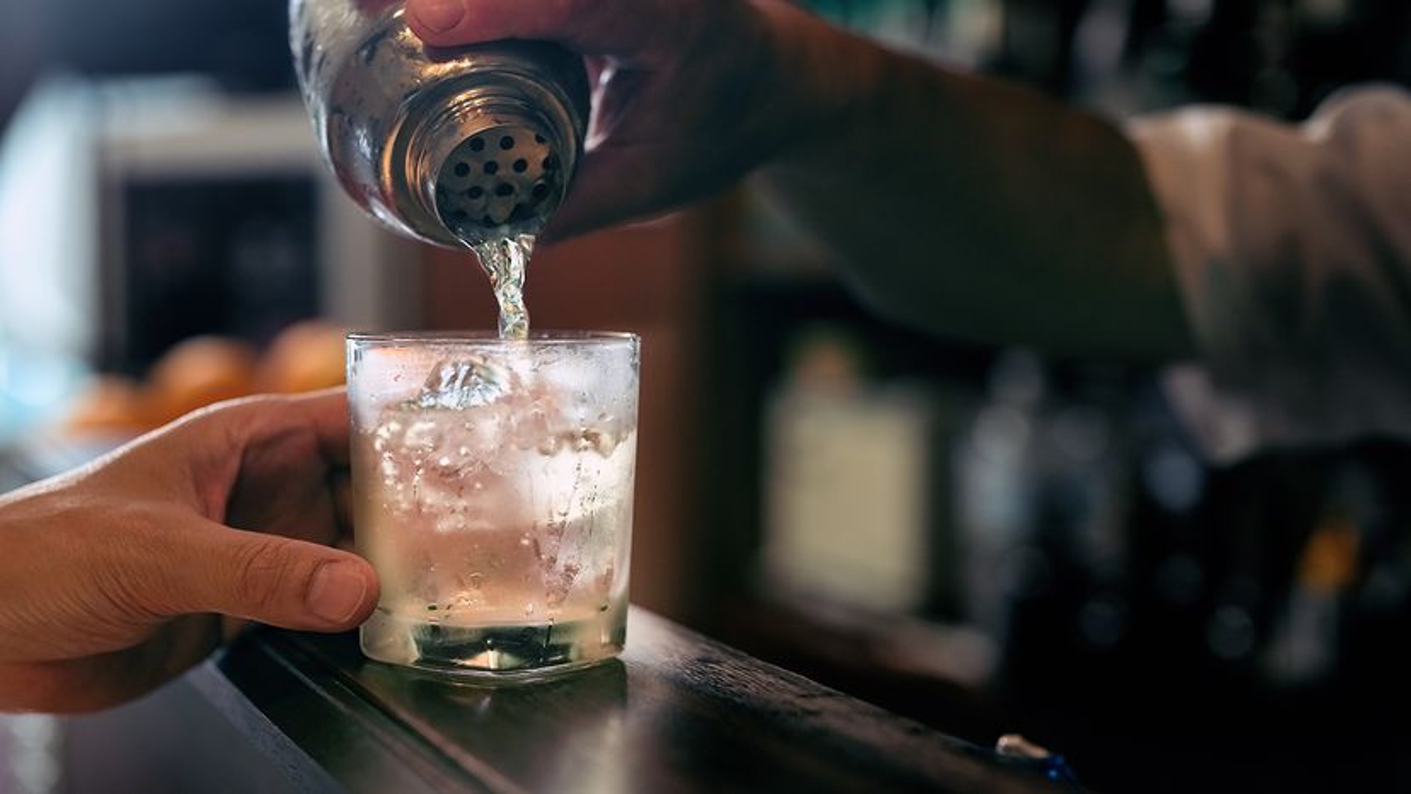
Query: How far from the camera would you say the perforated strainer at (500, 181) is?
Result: 71 cm
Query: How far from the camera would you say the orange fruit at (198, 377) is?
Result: 138 cm
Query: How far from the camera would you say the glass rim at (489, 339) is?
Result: 67 cm
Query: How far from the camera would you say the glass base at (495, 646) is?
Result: 66 cm
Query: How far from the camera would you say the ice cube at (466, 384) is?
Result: 67 cm
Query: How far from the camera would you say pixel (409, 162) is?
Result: 71 cm
